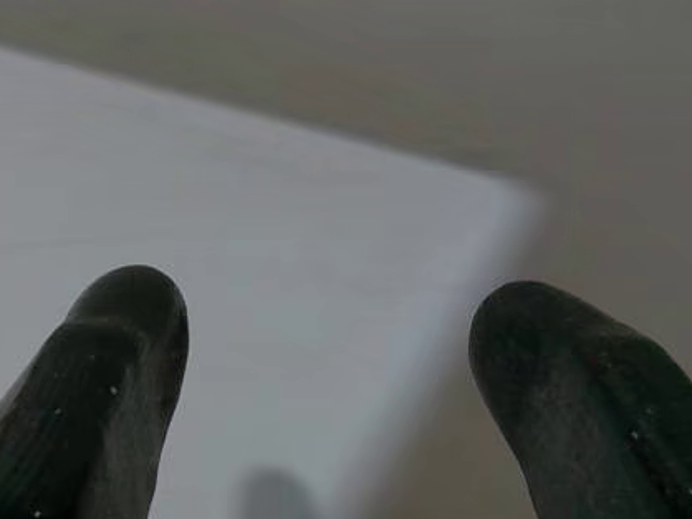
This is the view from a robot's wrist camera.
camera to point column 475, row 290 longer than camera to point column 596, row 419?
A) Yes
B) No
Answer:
A
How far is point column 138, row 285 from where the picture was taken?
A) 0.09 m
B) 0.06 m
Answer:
A
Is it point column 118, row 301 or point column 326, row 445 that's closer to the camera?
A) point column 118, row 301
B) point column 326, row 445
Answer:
A
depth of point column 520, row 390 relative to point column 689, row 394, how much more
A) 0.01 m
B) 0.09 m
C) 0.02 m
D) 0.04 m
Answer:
C
